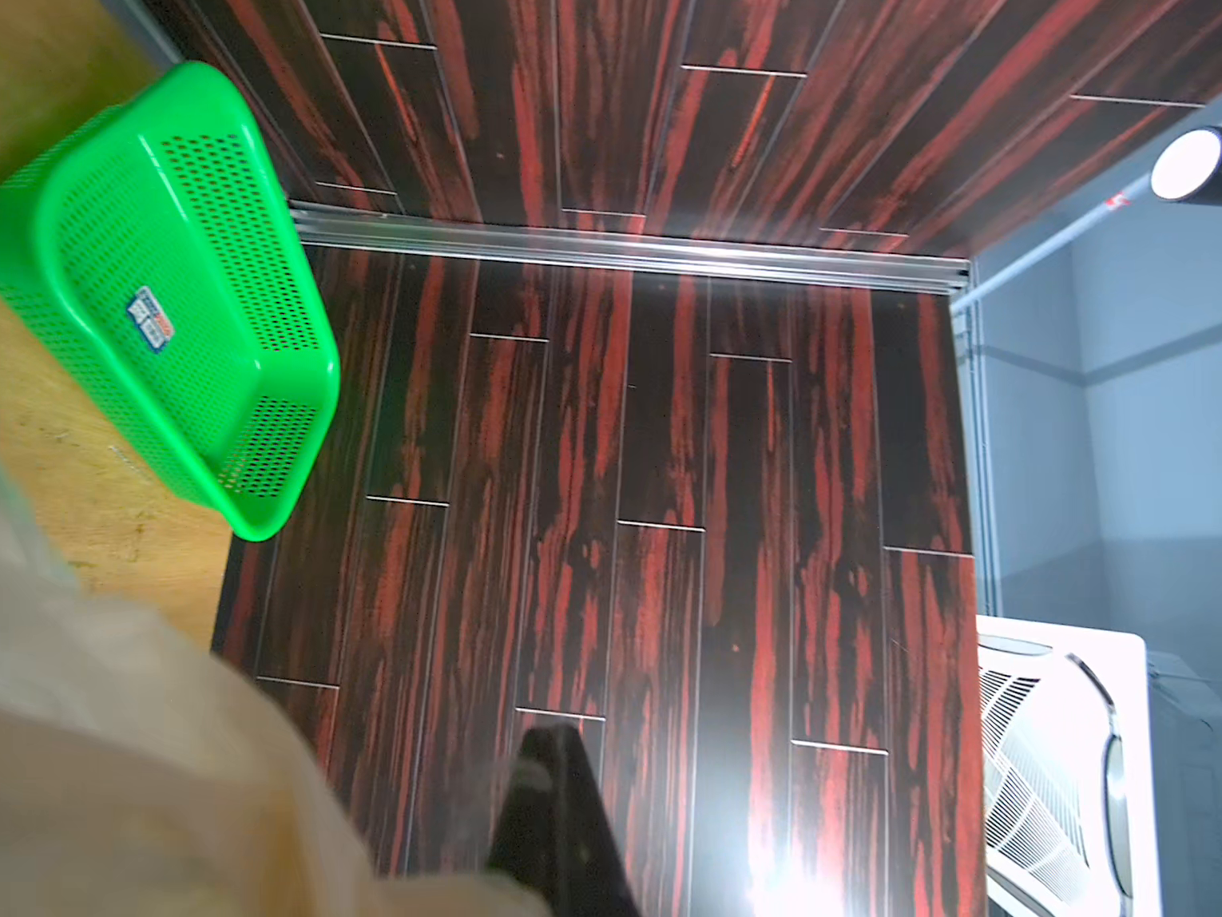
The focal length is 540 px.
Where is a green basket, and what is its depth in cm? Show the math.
Location: (135, 246)
Edges: (92, 397), (292, 224)
Apparent size = √((292 − 92)² + (397 − 224)²) = 264 px
Physical size ≈ 24.0 cm
Depth = focal length × physical size ÷ apparent size = 540 × 24.0 ÷ 264 = 49.1 cm
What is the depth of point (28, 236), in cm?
31.8
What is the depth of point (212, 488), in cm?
47.6
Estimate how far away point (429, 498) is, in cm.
71.9
